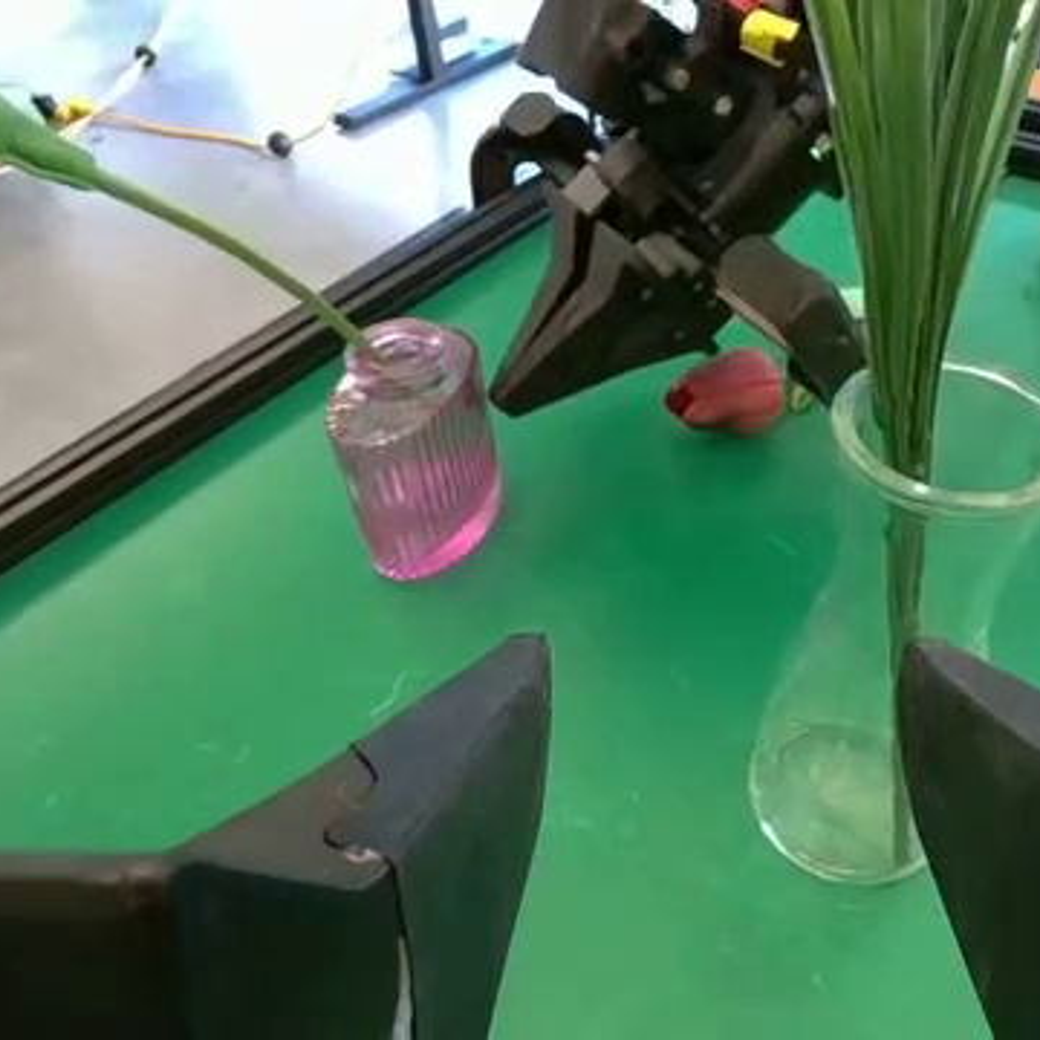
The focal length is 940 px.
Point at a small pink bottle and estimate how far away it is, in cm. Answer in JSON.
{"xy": [408, 414], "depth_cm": 31.1}
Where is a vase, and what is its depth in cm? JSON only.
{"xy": [949, 524], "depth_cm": 17.0}
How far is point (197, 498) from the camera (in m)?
0.380
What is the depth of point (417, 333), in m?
0.322
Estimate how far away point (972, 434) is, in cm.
18.7
